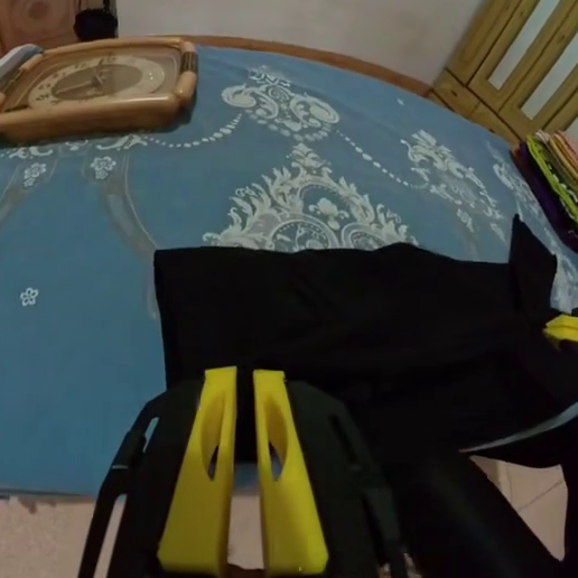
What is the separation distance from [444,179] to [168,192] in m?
0.663

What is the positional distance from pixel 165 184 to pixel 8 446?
1.446 ft

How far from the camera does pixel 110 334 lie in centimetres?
33.7

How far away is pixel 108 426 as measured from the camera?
0.282 metres

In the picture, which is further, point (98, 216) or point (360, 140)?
point (360, 140)

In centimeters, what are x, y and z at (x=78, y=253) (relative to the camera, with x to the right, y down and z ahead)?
(-28.4, -6.6, 38.4)

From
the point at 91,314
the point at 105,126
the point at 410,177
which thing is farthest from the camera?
the point at 410,177

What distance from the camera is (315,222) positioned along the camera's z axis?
1.741 feet

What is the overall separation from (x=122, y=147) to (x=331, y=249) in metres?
0.413

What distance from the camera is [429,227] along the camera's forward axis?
0.632 meters

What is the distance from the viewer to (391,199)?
0.636 metres

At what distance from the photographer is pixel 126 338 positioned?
34.0 centimetres

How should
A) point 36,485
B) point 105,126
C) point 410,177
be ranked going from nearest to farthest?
1. point 36,485
2. point 105,126
3. point 410,177

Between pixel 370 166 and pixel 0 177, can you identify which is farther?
pixel 370 166

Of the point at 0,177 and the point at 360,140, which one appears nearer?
the point at 0,177

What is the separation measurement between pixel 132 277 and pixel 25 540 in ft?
2.993

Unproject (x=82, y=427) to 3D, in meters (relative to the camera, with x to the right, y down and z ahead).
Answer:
(-0.226, 0.139, 0.272)

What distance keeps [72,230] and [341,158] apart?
1.721 ft

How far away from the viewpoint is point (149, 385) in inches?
12.55

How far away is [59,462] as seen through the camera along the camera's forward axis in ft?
0.799

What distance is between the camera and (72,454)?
0.253m

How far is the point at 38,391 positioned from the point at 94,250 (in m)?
0.206

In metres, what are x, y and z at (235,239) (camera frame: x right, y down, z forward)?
(-0.075, -0.074, 0.465)
